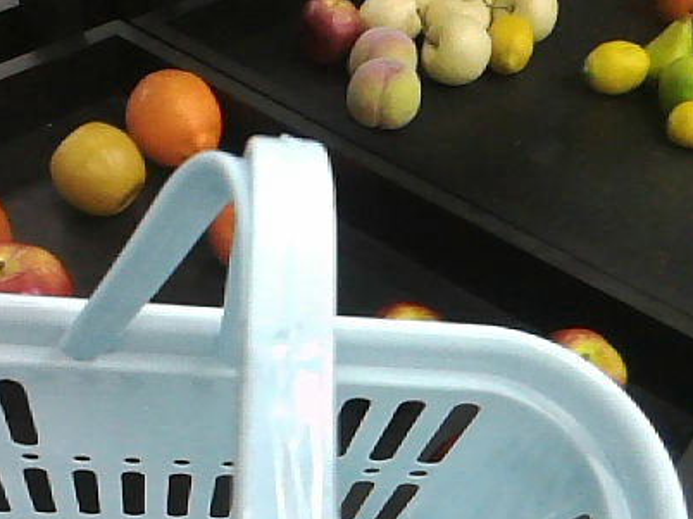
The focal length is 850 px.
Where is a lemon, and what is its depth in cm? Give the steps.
Pixel: (616, 68)
Opposite edges: (616, 40), (616, 93)
Size in pixels = 93 - 40 = 53 px
Physical size ~ 6.1 cm
Depth = focal length * physical size / size in pixels = 850 * 6.1 / 53 = 97.8 cm
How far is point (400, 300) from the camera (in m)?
0.780
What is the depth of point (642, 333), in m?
0.710
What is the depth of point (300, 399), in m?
0.116
